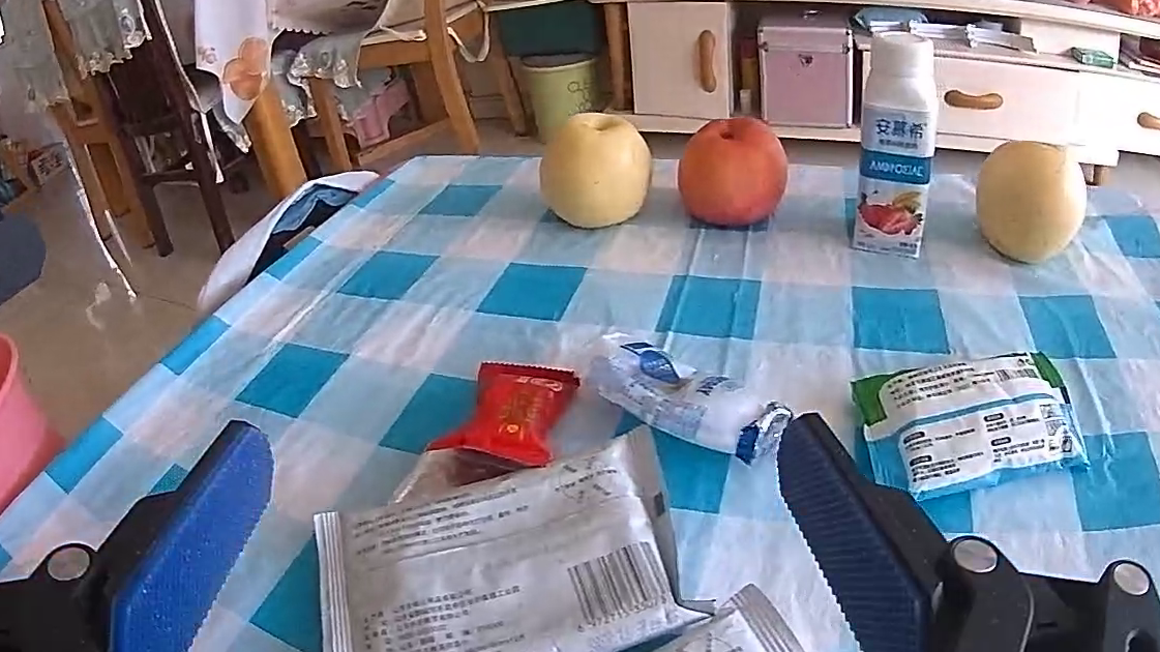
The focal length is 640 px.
(1) The location of the white wrapper @ (x=534, y=574): how do I move the red wrapper @ (x=523, y=402) there, using the camera's left/right, up/down and forward/back? Give it in cm. Count right and down and forward as positive.
Solution: [0.5, 4.8, -7.3]
(2) Which horizontal direction does the white wrapper @ (x=534, y=574) take toward the small white bottle @ (x=901, y=97) in this image, right or left?
Solution: right
(3) The apple @ (x=597, y=158) doesn't move. Which way, right or left, does the small white bottle @ (x=901, y=97) need to travel in the image to reach it?
Solution: left
(4) If someone dragged the red wrapper @ (x=523, y=402) to the apple @ (x=597, y=158), would that drag bring the object closer to the camera or farther from it?
Solution: farther
(5) Does the apple @ (x=597, y=158) have a width below 10 cm?
Solution: Yes
(6) Looking from the white wrapper @ (x=534, y=574) in the image, is the apple @ (x=597, y=158) up or down?
Solution: up
(7) Vertically in the image, from the small white bottle @ (x=901, y=97) to the white wrapper @ (x=534, y=574): up or down?
Solution: down
